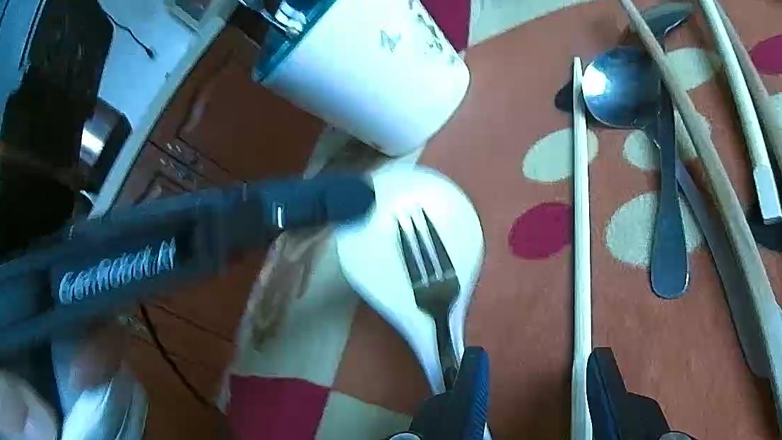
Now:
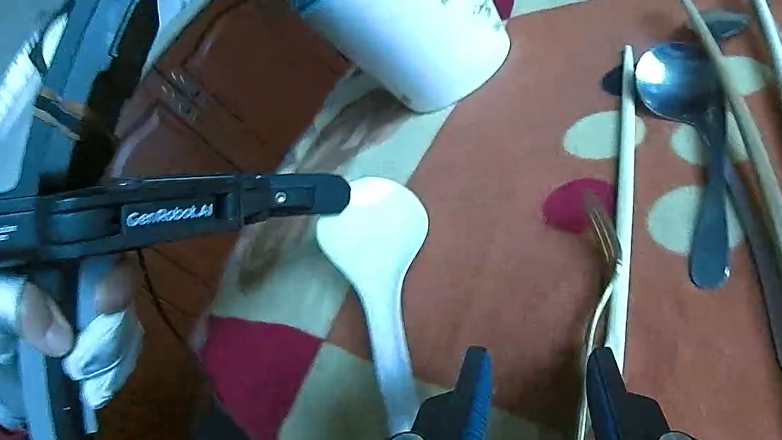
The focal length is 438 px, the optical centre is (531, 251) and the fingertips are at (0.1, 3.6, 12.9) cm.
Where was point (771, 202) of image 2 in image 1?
[723, 197]
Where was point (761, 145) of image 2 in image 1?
[709, 139]
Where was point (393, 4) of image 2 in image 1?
[345, 60]
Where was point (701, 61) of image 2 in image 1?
[643, 62]
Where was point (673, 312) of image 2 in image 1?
[638, 327]
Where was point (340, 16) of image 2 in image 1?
[299, 79]
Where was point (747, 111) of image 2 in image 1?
[691, 107]
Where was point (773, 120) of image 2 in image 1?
[723, 110]
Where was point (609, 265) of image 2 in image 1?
[573, 288]
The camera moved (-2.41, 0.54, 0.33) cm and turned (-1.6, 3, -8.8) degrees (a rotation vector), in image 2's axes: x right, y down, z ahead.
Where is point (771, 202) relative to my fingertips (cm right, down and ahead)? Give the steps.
Same point in image 1: (723, 197)
Lens distortion: too large to triangulate
Estimated depth ≈ 13.6 cm
Right of the camera ≈ 8.4 cm
Down from the camera ≈ -1.7 cm
Offset = (right, down, depth) − fingertips = (8.4, -1.7, 13.6) − (0.1, 3.6, 12.9) = (8.3, -5.3, 0.7) cm
If I closed now, would that point be between the fingertips? no
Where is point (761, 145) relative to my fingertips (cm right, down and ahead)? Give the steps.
Same point in image 1: (709, 139)
Lens distortion: too large to triangulate
Estimated depth ≈ 14.8 cm
Right of the camera ≈ 8.8 cm
Down from the camera ≈ -4.1 cm
Offset = (right, down, depth) − fingertips = (8.8, -4.1, 14.8) − (0.1, 3.6, 12.9) = (8.7, -7.7, 1.9) cm
If I closed now, would that point be between the fingertips? no
